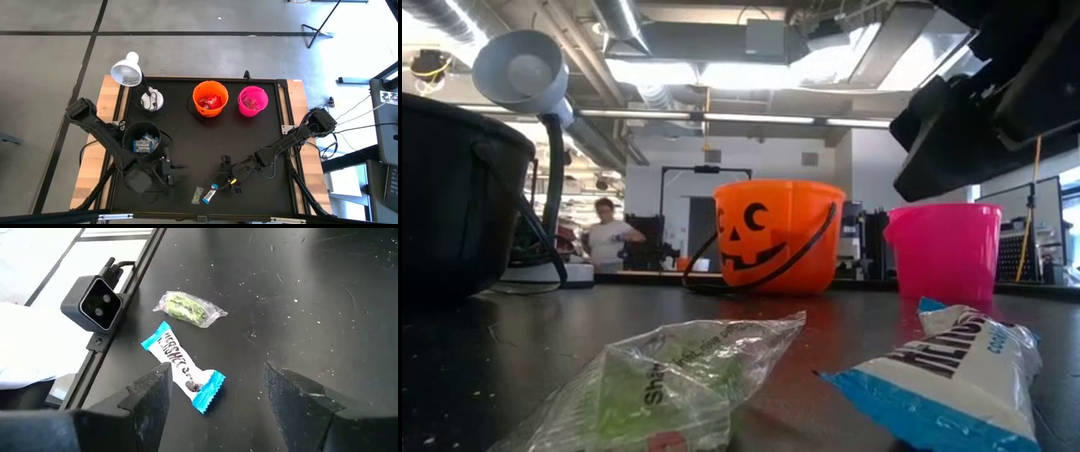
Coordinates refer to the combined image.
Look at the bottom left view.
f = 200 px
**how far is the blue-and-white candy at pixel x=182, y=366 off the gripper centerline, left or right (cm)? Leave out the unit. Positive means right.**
-2.5

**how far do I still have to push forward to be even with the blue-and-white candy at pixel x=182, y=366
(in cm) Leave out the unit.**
5.9

